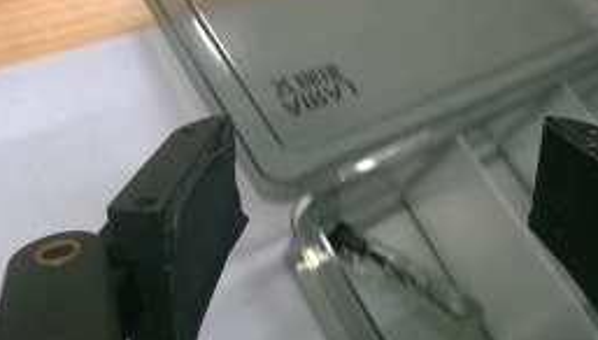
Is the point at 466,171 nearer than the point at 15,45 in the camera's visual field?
Yes

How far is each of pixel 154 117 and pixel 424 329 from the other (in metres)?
0.11

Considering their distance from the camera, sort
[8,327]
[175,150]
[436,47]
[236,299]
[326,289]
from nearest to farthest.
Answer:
[8,327] < [175,150] < [326,289] < [236,299] < [436,47]

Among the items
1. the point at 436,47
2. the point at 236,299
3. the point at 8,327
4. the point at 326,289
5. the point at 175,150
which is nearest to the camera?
the point at 8,327

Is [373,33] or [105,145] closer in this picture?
[105,145]

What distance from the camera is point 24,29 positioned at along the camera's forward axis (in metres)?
0.19

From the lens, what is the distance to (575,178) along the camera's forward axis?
0.244 ft

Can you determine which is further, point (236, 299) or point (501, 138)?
point (501, 138)

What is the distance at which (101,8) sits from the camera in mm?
204

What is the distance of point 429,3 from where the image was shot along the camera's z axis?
0.710ft

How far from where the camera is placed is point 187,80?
0.17m

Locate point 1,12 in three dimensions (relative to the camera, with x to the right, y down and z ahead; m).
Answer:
(-0.111, -0.059, 0.194)

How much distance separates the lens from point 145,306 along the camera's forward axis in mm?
69

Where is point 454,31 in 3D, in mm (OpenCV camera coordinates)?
(68, -60, 213)

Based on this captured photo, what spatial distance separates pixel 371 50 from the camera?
0.640 ft

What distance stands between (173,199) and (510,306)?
0.11m

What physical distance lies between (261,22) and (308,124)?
0.176 feet

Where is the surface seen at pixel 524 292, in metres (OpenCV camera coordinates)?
(0.062, 0.033, 0.135)

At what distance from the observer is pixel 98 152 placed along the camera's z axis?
0.519ft

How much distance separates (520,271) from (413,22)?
0.12 meters

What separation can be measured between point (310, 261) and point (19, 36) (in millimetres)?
146

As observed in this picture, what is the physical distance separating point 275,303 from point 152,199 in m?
0.09

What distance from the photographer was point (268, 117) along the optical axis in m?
0.16
